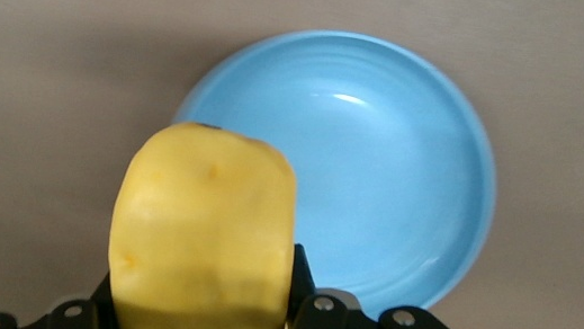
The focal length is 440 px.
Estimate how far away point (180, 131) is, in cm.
13.3
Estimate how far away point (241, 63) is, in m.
0.26
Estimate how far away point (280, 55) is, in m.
0.26
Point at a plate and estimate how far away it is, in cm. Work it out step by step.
Location: (382, 140)
Edges: (261, 41), (464, 275)
Span in pixels = sqrt((464 - 261)**2 + (275 - 41)**2) = 310 px
Real span ~ 17.8 cm
Distance = focal length * real span / span in pixels = 440 * 17.8 / 310 = 25.3 cm
